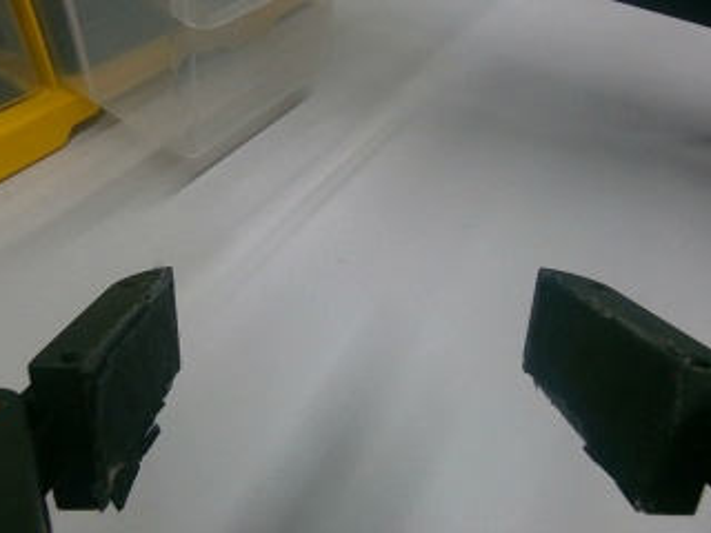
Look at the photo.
Can you tell me which is farther away, the point at (465, 400) or the point at (481, 292)? -> The point at (481, 292)
Can you tell me which is farther away, the bin located at (218, 76) or the point at (338, 420)? -> The bin located at (218, 76)
Can you tell me which is farther away, the point at (247, 172) or the point at (329, 316)? -> The point at (247, 172)
distance camera the point at (41, 98)
I need it in centimetres. -> 22.7 cm
Is the point at (349, 198) nearer than 60 cm to the camera or not? -> Yes
